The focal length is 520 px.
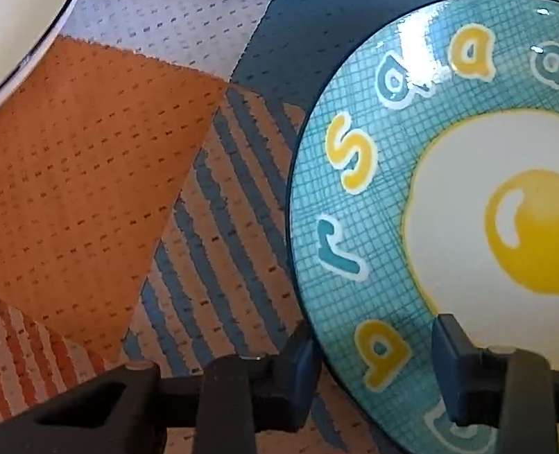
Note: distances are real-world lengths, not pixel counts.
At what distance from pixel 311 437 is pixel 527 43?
18.9cm

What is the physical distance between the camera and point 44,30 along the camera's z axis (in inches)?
7.97

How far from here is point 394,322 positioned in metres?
0.17

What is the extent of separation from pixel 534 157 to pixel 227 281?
137mm

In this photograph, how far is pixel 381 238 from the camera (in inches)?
7.40

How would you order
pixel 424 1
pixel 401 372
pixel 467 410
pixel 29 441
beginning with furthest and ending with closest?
pixel 424 1 > pixel 401 372 > pixel 467 410 > pixel 29 441

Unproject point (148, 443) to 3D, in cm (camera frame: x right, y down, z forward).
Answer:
(-2.3, 3.7, 8.2)

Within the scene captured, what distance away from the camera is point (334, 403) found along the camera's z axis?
181 mm

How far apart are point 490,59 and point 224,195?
0.424 ft

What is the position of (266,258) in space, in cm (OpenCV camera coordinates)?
(-0.5, 1.2, 20.2)

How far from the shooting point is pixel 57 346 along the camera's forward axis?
0.20 meters

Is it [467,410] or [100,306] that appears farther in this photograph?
[100,306]

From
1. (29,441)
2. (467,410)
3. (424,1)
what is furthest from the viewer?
(424,1)

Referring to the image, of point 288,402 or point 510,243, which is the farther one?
point 510,243

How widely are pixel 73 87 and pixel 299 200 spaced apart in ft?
0.46

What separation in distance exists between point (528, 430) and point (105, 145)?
20.7 centimetres

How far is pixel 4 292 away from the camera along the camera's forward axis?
0.20m

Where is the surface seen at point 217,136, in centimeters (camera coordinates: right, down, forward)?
(-2.7, -3.9, 22.2)

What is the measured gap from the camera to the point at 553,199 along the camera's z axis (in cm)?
19.4

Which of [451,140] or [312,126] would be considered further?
[451,140]

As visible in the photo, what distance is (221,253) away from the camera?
204 millimetres

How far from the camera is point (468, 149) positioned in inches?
8.01

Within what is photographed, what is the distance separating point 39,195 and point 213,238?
0.286 ft
